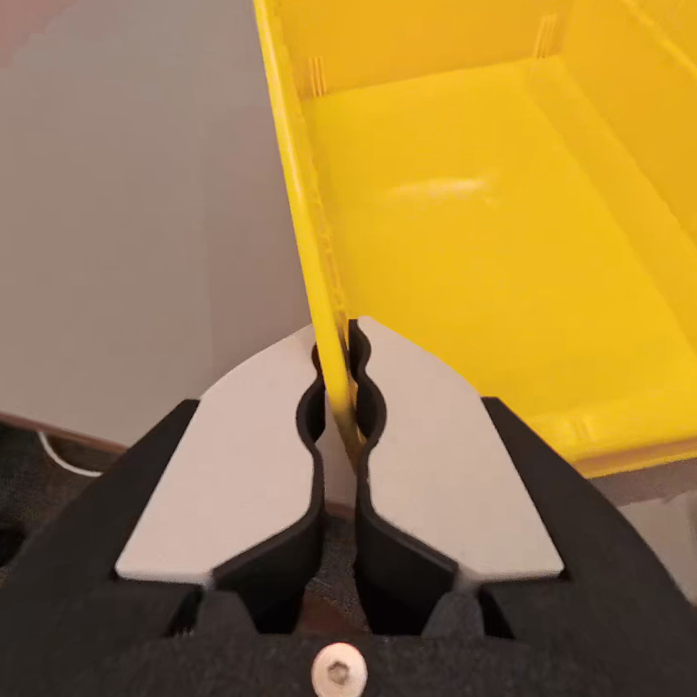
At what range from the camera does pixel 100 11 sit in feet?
1.284

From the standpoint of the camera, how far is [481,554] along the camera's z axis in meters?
0.065

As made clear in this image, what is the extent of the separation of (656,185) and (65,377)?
1.057 feet

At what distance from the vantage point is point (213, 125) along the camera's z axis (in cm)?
30.7

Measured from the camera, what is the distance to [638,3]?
0.805 feet

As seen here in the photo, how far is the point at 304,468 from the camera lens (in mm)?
78

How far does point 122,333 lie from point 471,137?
0.230m

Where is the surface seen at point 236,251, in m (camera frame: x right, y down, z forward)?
(-0.063, -0.053, 0.252)

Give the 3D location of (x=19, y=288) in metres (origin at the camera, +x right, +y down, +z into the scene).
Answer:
(-0.180, -0.032, 0.248)

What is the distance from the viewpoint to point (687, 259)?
228 millimetres

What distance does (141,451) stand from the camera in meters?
0.082

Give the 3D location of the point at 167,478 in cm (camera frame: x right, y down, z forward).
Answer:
(-3.1, 2.2, 7.6)

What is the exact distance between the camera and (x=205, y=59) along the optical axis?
0.346 m

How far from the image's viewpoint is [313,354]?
0.363 ft
